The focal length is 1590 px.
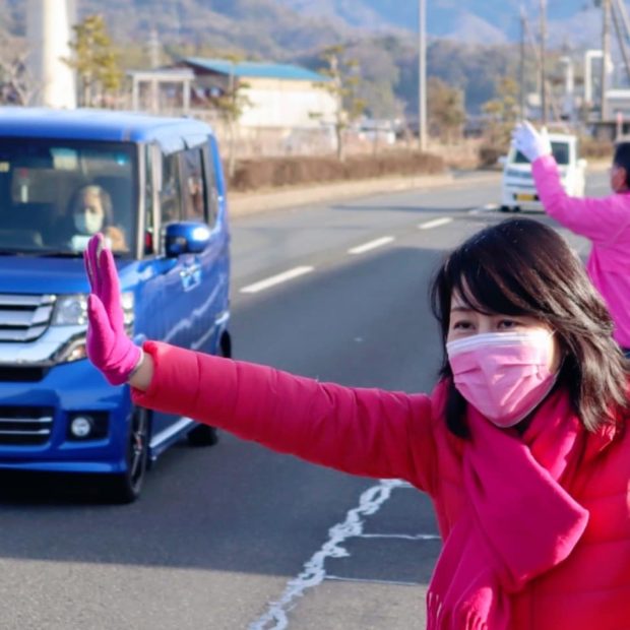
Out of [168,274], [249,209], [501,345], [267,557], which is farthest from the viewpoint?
[249,209]

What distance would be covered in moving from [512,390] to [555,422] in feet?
0.31

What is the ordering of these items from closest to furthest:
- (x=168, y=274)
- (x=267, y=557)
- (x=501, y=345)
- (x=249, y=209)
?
(x=501, y=345)
(x=267, y=557)
(x=168, y=274)
(x=249, y=209)

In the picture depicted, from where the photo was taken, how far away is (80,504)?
7.74 meters

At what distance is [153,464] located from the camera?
8.95 m

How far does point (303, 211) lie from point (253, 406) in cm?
3385

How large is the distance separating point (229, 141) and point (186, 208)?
43543 millimetres

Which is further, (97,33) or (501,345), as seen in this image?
(97,33)

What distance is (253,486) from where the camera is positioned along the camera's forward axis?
8398mm

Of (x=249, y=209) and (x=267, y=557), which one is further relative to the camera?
(x=249, y=209)

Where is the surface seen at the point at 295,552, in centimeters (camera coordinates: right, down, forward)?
(-9, 103, 691)

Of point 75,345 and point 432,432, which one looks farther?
point 75,345

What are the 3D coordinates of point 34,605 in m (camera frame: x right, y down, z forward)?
(-1.06, 1.09, 5.98)

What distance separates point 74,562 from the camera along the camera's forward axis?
6617mm

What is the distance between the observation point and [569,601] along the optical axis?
2.64m

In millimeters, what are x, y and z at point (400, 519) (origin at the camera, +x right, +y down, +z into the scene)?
(412, 981, 7637)

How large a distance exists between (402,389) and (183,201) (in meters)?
3.10

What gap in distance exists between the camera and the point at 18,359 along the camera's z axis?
297 inches

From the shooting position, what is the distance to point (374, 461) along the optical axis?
2.91m

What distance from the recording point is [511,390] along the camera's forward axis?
2.70m

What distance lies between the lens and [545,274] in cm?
274

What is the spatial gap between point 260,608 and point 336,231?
932 inches

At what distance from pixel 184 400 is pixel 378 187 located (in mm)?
47953
